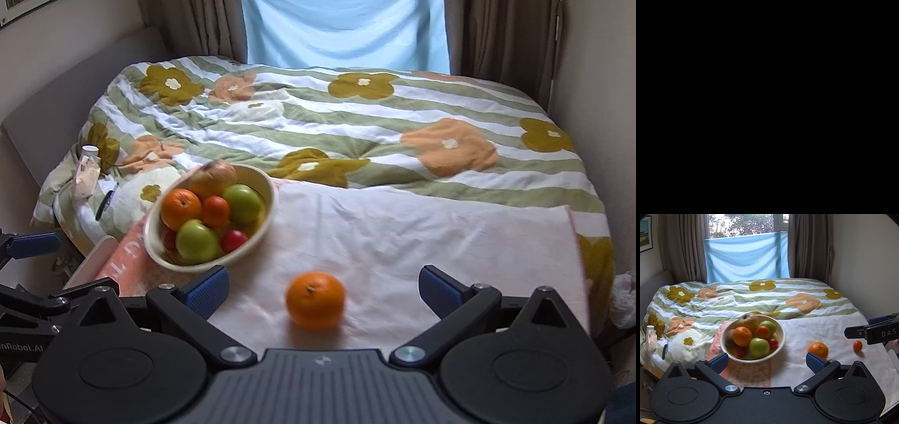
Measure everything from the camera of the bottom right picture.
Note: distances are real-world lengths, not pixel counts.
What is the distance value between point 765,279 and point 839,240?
1.019 metres

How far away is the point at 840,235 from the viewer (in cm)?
86.4

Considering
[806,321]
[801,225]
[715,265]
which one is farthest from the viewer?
[715,265]

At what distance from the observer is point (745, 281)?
4.091 feet

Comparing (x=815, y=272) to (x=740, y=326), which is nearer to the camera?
(x=740, y=326)

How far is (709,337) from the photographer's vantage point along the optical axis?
665 mm

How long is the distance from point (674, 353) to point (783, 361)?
2.094 ft

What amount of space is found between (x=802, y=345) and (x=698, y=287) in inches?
53.45

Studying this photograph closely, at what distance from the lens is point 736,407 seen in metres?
0.047

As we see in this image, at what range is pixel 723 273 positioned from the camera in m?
1.459

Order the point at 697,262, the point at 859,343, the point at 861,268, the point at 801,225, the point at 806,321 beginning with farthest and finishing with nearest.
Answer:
the point at 697,262, the point at 801,225, the point at 861,268, the point at 806,321, the point at 859,343

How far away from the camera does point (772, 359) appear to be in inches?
12.83

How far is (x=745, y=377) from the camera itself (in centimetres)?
28.7

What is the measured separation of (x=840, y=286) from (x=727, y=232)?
1.554 meters

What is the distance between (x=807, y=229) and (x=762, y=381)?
1.551 meters

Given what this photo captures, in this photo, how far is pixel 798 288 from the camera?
108.3cm

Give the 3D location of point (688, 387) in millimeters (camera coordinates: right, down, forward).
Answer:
(-47, 36, 53)

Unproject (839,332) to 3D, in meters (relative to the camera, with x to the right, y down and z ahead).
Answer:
(0.271, 0.023, 0.390)

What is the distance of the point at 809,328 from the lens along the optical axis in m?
0.412

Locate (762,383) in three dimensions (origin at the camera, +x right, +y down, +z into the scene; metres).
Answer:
(-0.010, 0.140, 0.274)

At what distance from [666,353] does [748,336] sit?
0.647 meters

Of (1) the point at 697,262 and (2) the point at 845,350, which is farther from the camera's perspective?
(1) the point at 697,262

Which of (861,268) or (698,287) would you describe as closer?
(861,268)
